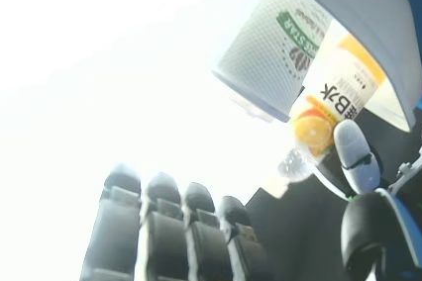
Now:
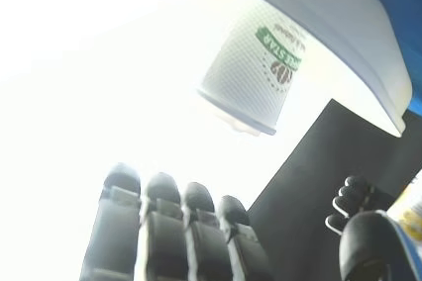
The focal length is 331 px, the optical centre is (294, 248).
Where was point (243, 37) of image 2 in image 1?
[264, 20]
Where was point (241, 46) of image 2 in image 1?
[261, 29]
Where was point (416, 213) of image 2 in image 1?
moved
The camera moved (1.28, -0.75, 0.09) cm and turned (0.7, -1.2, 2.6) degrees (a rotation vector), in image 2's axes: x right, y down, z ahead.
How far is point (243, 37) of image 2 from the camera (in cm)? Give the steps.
Same point in image 1: (264, 20)
Lens distortion: small
Corrected for the turn = (264, 20) rotated by (-0.7, 1.2, -2.6) degrees = (261, 28)
Shift in x = 261 - 243 = 18 px
Pixels from centre = 261 - 294 = -33 px
Depth = (focal length × move right - pixels from centre × move ahead) / shift = (331 × 1.28 - (-33) × 0.09) / 18 = (423.68 - (-2.97)) / 18 = 426.65 / 18 = 23.7 cm
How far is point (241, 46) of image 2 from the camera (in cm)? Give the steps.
Same point in image 1: (261, 29)
Lens distortion: small
Corrected for the turn = (261, 29) rotated by (-0.7, 1.2, -2.6) degrees = (259, 37)
Shift in x = 259 - 241 = 18 px
Pixels from centre = 259 - 294 = -35 px
Depth = (focal length × move right - pixels from centre × move ahead) / shift = (331 × 1.28 - (-35) × 0.09) / 18 = (423.68 - (-3.15)) / 18 = 426.83 / 18 = 23.7 cm
